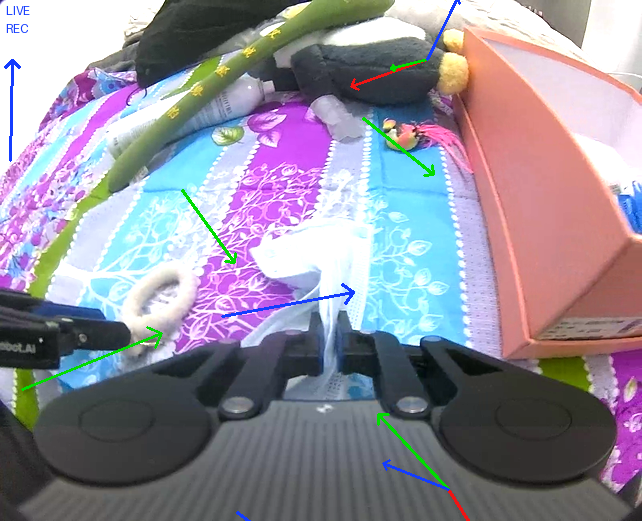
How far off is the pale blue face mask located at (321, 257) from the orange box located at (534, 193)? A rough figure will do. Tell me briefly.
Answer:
5 inches or so.
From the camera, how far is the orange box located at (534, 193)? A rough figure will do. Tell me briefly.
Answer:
6 inches.
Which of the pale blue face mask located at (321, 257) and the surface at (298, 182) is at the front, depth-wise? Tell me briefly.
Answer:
The pale blue face mask located at (321, 257), it seems.
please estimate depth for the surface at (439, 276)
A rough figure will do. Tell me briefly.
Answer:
Somewhere near 8 inches.
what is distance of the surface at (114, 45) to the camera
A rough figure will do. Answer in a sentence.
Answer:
It's roughly 44 inches from the lens.
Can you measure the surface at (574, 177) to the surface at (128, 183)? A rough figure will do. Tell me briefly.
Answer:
Around 16 inches, point to point.
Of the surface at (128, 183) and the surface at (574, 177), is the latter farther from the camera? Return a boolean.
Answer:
False
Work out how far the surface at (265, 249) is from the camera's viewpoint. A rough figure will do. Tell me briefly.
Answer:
Roughly 7 inches.
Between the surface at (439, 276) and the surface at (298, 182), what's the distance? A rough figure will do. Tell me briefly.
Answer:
Best guess: 6 inches.
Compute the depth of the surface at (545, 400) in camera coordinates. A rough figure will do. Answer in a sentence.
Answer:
It's 2 inches away.
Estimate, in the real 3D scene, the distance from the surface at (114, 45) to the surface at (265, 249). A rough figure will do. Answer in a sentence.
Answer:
It comes to 77 inches.
